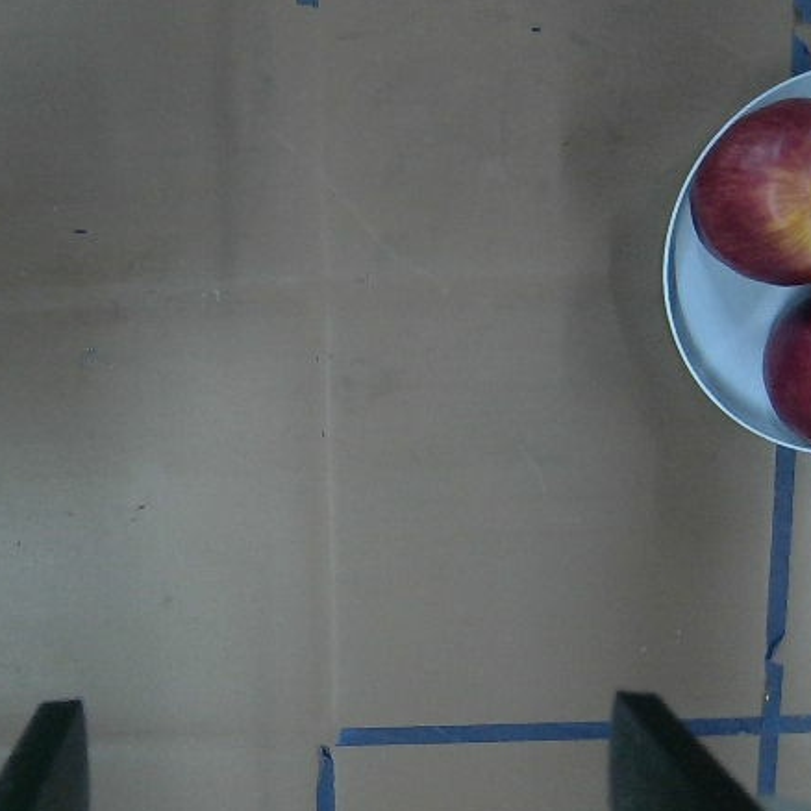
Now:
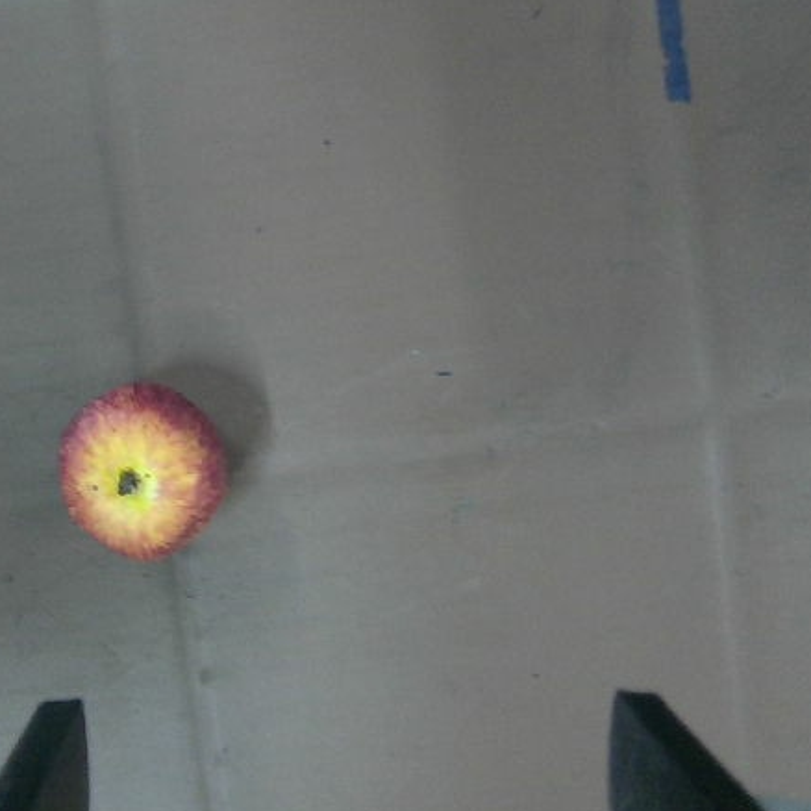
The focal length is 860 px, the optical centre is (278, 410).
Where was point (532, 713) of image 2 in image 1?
[139, 542]
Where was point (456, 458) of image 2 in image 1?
[86, 309]
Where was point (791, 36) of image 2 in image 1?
out of view
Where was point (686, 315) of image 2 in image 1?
[297, 201]
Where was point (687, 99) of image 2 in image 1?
[314, 3]
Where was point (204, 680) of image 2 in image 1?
out of view
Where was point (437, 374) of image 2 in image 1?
[74, 232]
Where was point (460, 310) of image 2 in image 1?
[98, 175]
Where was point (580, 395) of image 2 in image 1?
[199, 263]
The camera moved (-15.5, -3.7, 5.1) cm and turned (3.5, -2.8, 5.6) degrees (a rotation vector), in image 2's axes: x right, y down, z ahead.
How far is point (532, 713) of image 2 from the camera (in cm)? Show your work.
Same point in image 1: (139, 542)
Lens distortion: small
Corrected for the turn = (139, 542) rotated by (-3.5, 2.8, -5.6) degrees = (197, 606)
Shift in x = 197 − 532 = -335 px
Pixels from centre = 197 − 278 = -81 px
Depth = (focal length × move right − pixels from centre × move ahead) / shift = (860 × (-15.5) − (-81) × 5.1) / (-335) = (-13330 − (-413.1)) / (-335) = -12916.9 / (-335) = 38.6 cm
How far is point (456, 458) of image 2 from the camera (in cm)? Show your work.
Same point in image 1: (86, 309)
Lens distortion: small
Corrected for the turn = (86, 309) rotated by (-3.5, 2.8, -5.6) degrees = (124, 379)
Shift in x = 124 − 456 = -332 px
Pixels from centre = 124 − 278 = -154 px
Depth = (focal length × move right − pixels from centre × move ahead) / shift = (860 × (-15.5) − (-154) × 5.1) / (-332) = (-13330 − (-785.4)) / (-332) = -12544.6 / (-332) = 37.8 cm
